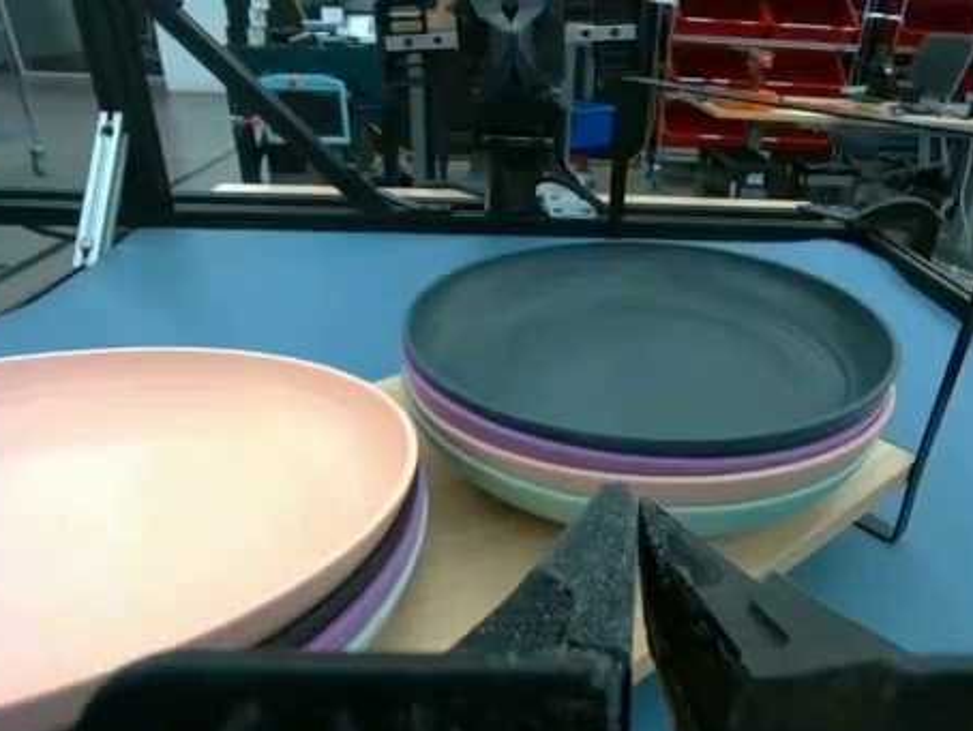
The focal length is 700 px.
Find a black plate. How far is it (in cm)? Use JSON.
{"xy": [646, 350], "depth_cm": 30.8}
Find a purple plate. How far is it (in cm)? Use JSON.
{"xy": [498, 436], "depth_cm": 21.0}
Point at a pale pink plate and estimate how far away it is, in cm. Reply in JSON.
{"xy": [131, 500], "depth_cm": 22.2}
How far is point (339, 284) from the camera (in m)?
0.56
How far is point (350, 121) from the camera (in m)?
2.59
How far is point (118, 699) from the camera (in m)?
0.04
